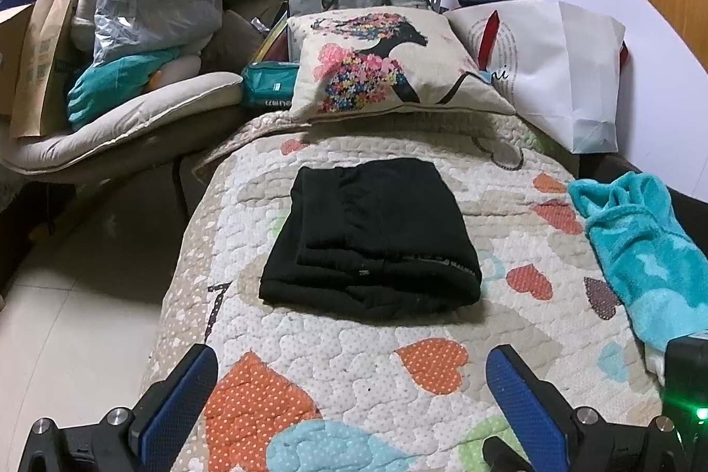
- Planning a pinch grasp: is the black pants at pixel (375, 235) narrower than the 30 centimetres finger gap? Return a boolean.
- true
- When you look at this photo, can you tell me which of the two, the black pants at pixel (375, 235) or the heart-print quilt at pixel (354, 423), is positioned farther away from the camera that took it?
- the black pants
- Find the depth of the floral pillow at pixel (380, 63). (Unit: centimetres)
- roughly 44.8 centimetres
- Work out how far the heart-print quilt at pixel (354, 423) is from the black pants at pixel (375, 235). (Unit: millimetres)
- roughly 146 millimetres
